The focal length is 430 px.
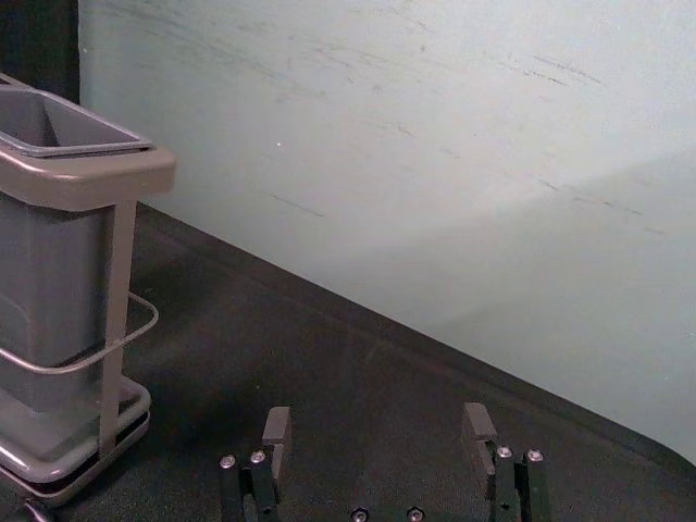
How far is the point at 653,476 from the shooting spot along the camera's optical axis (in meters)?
0.34

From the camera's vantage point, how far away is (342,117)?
66.8cm

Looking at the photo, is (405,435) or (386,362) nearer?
(405,435)

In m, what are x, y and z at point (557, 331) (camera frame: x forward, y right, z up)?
(0.685, 0.337, -0.112)

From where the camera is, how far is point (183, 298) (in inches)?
14.12

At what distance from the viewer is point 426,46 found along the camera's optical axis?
596 millimetres

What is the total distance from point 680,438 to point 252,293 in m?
0.74

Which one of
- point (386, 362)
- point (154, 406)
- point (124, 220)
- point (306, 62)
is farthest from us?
point (306, 62)

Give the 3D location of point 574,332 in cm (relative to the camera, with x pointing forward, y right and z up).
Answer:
(67.7, 36.1, -11.2)

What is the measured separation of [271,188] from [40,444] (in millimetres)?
590

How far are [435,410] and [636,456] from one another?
0.18m

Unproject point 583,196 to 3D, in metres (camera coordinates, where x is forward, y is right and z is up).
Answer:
(0.603, 0.335, 0.093)

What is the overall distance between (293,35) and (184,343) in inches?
20.51

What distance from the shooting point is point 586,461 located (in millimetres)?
334

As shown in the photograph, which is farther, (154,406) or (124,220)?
(154,406)

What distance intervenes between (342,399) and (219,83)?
59.7 centimetres

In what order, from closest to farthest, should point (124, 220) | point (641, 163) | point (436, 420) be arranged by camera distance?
point (124, 220) → point (436, 420) → point (641, 163)

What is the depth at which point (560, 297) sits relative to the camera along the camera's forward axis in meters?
0.66

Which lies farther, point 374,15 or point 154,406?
point 374,15

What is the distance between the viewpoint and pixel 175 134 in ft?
2.52

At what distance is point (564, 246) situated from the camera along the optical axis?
635mm

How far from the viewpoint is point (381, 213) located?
70.5cm

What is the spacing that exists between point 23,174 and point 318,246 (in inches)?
25.24
